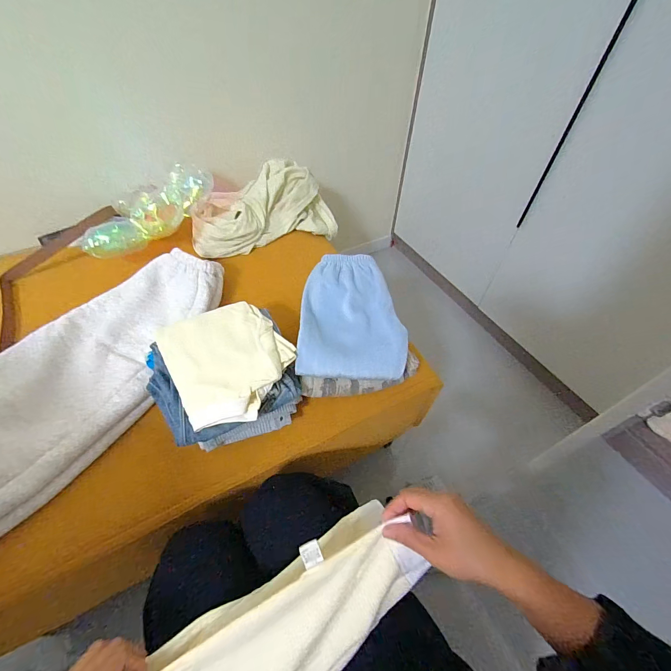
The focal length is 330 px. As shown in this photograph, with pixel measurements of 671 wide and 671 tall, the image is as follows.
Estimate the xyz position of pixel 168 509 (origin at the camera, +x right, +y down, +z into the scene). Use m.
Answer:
(-0.251, 0.261, 0.500)

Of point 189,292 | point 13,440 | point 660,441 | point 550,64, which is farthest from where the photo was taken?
point 660,441

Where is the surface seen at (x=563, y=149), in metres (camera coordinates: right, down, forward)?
(0.480, -0.392, 0.703)

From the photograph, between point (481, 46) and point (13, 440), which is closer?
point (13, 440)

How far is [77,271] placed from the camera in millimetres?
676

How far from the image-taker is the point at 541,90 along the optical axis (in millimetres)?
729

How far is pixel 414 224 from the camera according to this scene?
1.247 metres

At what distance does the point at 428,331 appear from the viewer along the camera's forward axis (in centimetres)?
134.7

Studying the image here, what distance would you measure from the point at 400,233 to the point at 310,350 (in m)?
0.966

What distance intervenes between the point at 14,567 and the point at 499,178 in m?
1.204

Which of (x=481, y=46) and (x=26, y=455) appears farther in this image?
(x=481, y=46)

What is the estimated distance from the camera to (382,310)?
21.78 inches

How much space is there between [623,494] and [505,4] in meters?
1.269

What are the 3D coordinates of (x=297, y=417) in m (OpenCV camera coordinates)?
(-0.061, 0.133, 0.541)

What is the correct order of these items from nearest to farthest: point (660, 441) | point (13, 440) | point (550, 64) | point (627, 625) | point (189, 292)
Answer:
point (627, 625) → point (13, 440) → point (189, 292) → point (550, 64) → point (660, 441)

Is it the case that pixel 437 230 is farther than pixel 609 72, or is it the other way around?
pixel 437 230

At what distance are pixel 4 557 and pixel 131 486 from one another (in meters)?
0.148

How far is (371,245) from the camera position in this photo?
1.407 m

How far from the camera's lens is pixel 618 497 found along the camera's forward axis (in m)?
0.930

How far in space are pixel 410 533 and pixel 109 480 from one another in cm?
42.9

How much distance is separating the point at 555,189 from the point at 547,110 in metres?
0.167

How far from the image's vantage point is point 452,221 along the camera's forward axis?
1.105 metres

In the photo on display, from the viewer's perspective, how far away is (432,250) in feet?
4.004
